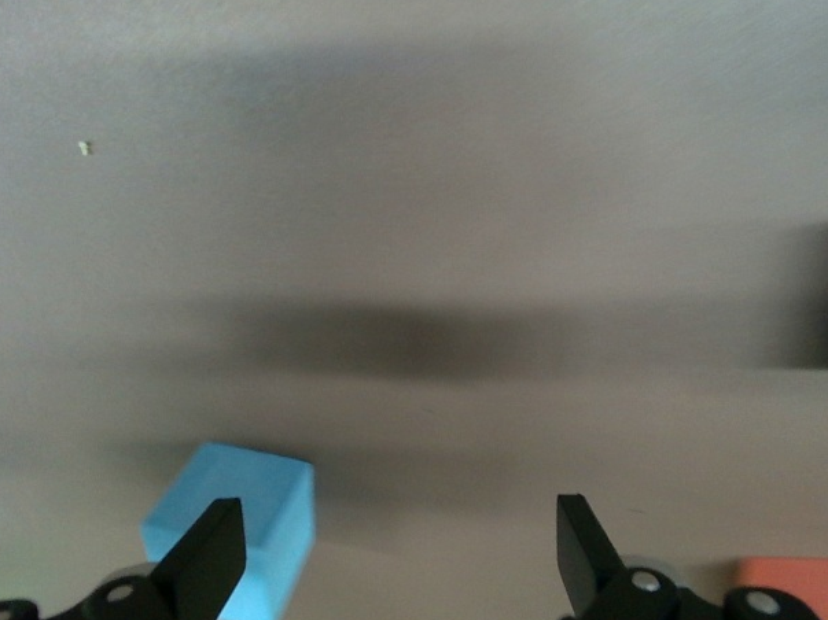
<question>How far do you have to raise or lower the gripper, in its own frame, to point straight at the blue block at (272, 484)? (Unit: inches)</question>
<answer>Down: 1.5 in.</answer>
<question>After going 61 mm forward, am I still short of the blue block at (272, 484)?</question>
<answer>Yes.</answer>
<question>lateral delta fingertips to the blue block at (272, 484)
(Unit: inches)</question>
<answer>Left: 2.7 in.</answer>
